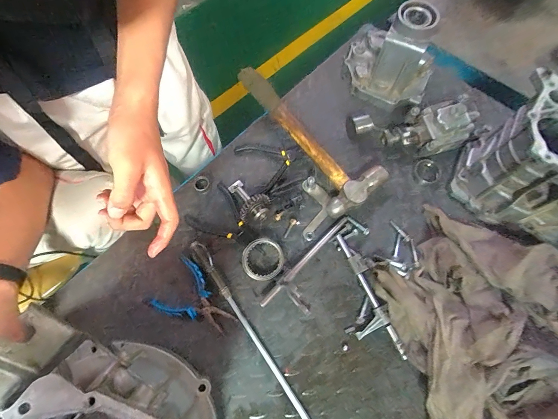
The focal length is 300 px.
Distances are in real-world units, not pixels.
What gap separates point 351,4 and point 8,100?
6.418 feet

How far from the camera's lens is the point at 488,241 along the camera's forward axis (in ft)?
1.795

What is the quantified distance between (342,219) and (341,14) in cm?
177.5

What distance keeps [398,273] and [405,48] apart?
40.7 centimetres

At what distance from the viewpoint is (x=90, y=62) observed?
454 mm

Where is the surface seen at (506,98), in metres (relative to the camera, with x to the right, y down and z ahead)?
(0.488, -0.238, 0.642)

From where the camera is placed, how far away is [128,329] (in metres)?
0.516

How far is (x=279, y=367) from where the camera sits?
487 millimetres

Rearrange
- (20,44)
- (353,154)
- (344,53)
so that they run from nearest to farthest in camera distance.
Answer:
(20,44) → (353,154) → (344,53)

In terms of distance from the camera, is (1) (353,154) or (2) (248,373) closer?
(2) (248,373)

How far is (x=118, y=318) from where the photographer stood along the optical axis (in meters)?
0.521

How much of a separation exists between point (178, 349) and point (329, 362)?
0.251 m

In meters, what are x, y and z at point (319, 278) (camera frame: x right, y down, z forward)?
(0.074, 0.125, 0.544)

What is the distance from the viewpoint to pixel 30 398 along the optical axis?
10.99 inches

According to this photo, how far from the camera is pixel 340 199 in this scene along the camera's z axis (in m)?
0.555

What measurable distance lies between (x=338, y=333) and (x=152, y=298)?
32.8 cm

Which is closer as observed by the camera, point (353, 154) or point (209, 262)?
point (209, 262)

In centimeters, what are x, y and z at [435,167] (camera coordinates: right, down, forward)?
(32.0, -8.6, 61.1)

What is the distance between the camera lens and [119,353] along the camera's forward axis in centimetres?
35.2

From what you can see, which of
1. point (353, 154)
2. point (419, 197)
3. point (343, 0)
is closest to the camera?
point (419, 197)

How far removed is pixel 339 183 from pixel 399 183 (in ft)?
0.440

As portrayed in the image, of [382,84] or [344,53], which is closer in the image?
[382,84]

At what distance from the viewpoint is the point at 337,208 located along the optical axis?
0.548 meters
